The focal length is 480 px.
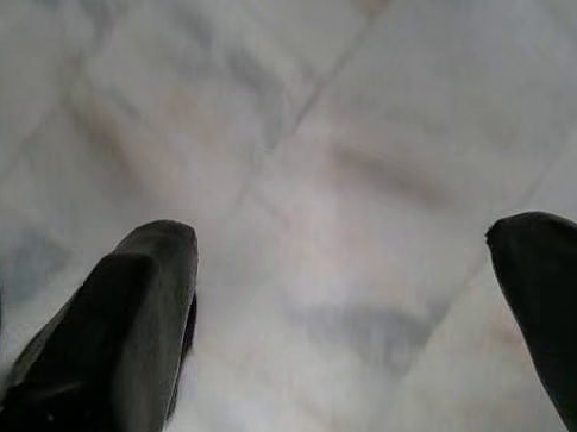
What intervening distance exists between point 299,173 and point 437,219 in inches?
7.92

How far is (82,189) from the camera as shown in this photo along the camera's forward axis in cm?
62.5

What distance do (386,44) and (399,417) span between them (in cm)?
51.1

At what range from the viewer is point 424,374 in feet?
2.240

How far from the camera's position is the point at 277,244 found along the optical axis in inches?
25.68

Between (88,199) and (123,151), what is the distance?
77mm

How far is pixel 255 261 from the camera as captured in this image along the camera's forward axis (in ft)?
2.135

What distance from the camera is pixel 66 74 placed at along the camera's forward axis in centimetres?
61.3

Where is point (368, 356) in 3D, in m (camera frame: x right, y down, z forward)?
(0.108, 0.190, 0.673)

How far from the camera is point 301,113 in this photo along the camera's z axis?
0.646m

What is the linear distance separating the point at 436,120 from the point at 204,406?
1.630ft

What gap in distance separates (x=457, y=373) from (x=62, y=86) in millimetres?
662

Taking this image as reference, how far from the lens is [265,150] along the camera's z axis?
25.36 inches

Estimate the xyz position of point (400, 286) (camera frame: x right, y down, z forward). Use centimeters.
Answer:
(15.2, 9.5, 67.2)

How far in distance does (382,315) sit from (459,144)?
259 mm

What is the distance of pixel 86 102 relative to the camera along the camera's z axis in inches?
24.34

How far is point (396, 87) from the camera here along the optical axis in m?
0.655

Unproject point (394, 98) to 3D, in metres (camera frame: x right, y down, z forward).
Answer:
(0.145, -0.162, 0.656)
